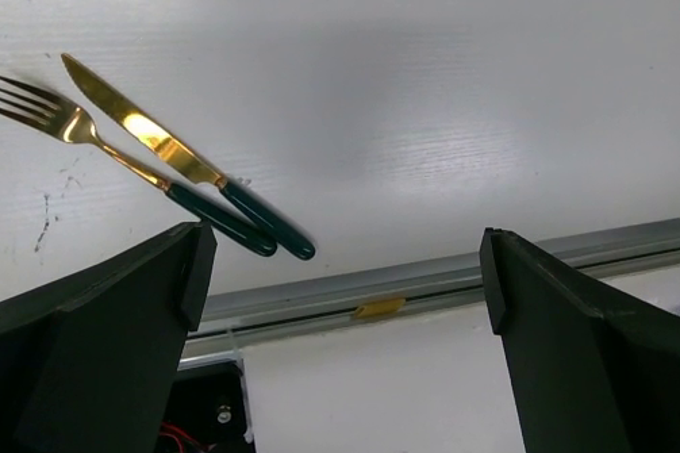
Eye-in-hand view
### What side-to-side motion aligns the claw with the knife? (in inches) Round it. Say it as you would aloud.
four inches left

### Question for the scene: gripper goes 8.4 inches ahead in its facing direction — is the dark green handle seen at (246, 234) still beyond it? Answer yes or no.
no

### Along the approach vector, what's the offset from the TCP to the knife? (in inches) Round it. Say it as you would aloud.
five inches

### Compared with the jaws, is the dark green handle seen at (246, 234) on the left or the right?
left

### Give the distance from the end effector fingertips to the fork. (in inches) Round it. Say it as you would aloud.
nine inches

